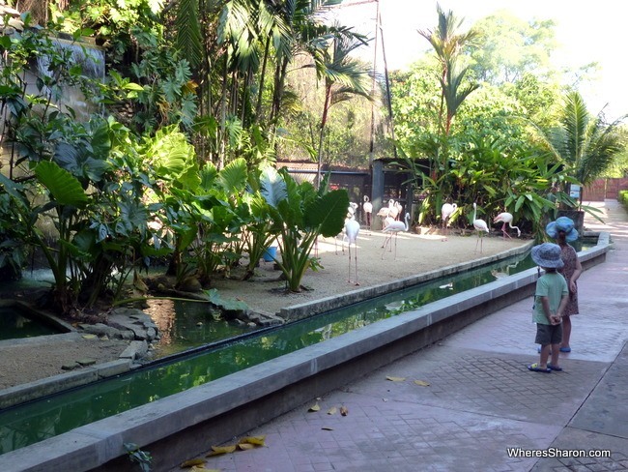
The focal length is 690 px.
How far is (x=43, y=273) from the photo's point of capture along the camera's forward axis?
1095cm

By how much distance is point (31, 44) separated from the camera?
26.4 feet

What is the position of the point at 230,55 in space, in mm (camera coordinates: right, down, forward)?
(-1553, -3347, 12812)

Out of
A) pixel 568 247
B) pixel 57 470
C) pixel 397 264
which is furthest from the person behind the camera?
pixel 397 264

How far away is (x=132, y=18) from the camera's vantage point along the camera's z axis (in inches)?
499

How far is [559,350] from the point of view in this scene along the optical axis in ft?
22.7

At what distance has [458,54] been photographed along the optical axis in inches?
876

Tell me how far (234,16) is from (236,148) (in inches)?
106

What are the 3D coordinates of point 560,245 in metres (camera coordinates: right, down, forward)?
(2.51, 0.09, 7.01)

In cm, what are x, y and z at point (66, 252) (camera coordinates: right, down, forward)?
(-270, 18, 752)

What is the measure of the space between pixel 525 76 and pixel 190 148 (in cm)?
3351

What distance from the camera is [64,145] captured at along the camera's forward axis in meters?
7.43

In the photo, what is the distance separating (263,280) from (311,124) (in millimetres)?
17826

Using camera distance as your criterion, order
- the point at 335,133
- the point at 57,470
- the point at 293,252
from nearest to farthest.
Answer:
the point at 57,470
the point at 293,252
the point at 335,133

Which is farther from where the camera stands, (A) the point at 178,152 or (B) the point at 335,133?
(B) the point at 335,133

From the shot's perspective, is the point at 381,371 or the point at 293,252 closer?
the point at 381,371

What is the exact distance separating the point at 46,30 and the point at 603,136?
1901 cm

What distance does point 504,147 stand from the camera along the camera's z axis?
72.1ft

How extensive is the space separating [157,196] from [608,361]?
5705mm

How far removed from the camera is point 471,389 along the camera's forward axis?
18.7 feet

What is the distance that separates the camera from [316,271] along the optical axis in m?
11.1

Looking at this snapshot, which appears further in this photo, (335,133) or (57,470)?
(335,133)

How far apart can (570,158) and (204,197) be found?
699 inches
